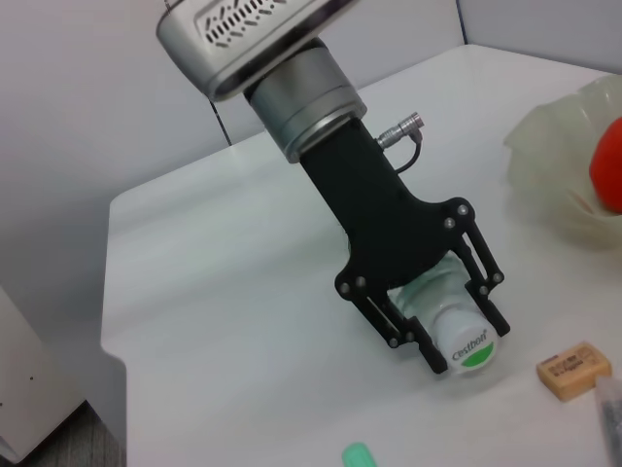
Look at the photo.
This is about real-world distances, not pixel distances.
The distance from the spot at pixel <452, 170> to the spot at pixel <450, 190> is 0.041 m.
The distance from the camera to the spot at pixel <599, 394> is 0.313 m.
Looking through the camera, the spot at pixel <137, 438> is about 0.407 m away.
